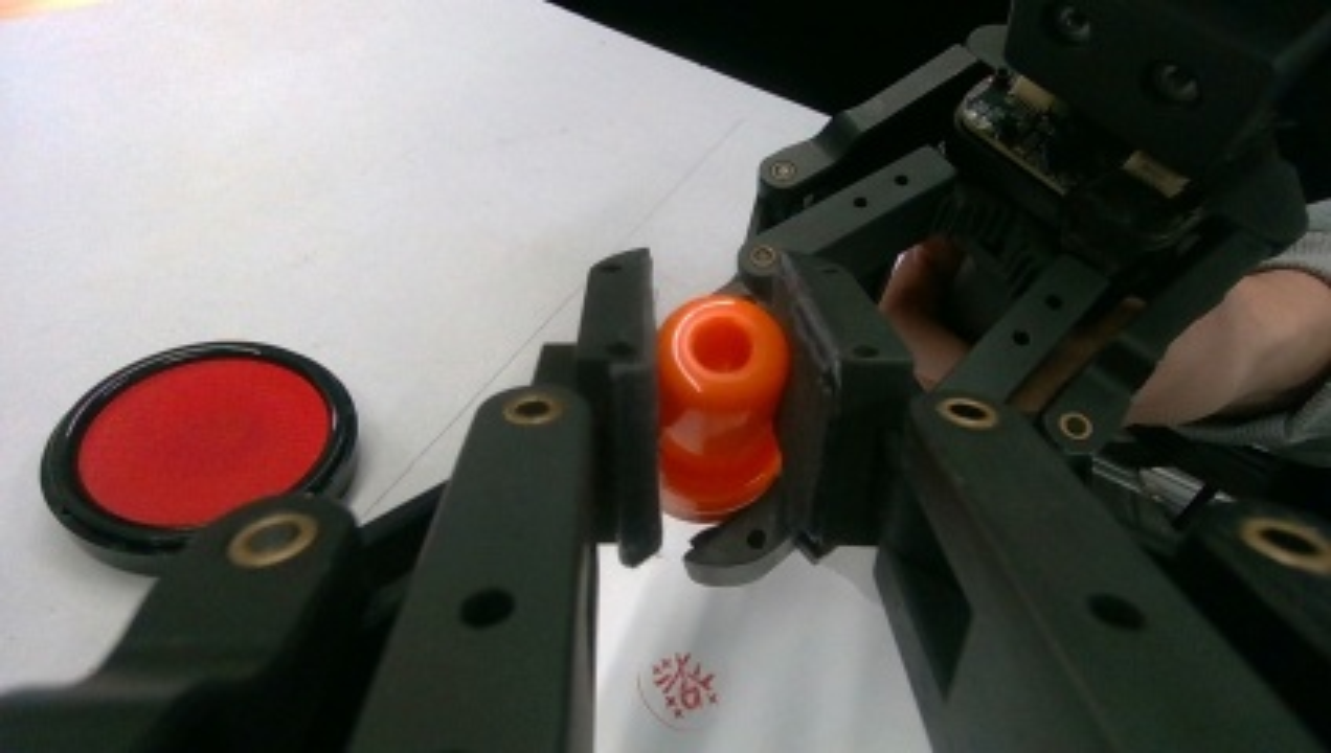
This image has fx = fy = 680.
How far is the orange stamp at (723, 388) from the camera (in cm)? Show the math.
Real size ≈ 3.5 cm
Opposite edges: (723, 296), (723, 519)
Size in pixels = 519 − 296 = 223 px
Distance from the camera = focal length × real size ÷ size in pixels = 680 × 3.5 ÷ 223 = 10.7 cm
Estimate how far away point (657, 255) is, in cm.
30.0
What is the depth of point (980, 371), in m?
0.116
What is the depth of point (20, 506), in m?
0.163
